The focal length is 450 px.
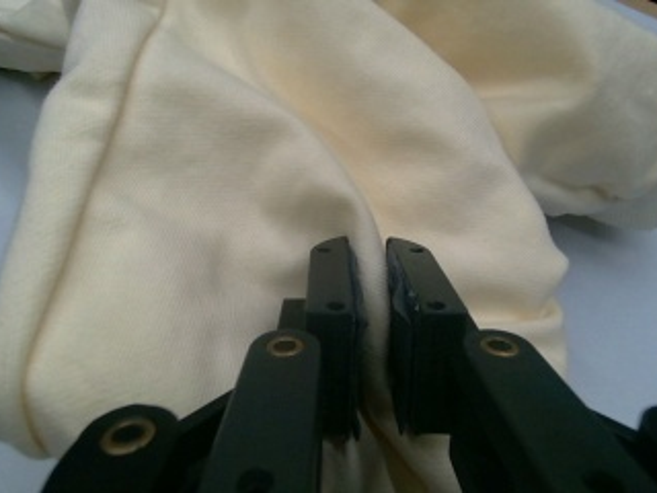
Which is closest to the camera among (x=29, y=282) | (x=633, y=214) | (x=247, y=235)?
(x=29, y=282)

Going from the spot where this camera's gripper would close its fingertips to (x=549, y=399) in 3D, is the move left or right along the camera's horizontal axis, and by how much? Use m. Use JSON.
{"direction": "right", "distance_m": 0.019}

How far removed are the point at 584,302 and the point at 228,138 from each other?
5.49 inches

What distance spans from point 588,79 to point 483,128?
4.1 cm

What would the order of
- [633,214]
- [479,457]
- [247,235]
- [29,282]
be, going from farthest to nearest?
[633,214] → [247,235] → [29,282] → [479,457]

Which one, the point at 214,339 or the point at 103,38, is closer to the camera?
the point at 214,339

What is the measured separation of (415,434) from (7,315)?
0.08m

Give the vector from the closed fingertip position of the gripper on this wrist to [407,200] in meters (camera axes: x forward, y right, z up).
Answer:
(0.009, 0.012, 0.019)

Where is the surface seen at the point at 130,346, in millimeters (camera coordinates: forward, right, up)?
(92, -41, -21)

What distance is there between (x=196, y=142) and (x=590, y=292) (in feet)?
0.49

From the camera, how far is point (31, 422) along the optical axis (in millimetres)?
87

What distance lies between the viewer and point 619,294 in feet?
0.56

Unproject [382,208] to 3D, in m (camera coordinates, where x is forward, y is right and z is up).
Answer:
(0.123, 0.015, 0.011)

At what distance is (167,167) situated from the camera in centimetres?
11.8

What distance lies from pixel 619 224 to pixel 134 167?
0.596ft

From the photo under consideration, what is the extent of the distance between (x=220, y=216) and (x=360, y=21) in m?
0.07

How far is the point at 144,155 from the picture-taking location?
0.12 meters

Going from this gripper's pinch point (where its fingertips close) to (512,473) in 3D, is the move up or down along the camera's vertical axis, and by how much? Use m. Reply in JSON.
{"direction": "down", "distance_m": 0.020}

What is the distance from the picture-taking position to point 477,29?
0.16 metres

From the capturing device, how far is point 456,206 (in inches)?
4.65

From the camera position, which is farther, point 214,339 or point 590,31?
point 590,31

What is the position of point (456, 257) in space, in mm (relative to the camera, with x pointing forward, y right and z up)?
(112, 32, -3)

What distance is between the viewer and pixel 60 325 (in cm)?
9.1

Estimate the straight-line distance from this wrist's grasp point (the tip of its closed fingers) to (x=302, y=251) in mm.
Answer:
16

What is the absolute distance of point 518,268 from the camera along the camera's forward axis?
110 mm

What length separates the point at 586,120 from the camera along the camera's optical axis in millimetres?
143

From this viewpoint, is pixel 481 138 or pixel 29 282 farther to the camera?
pixel 481 138
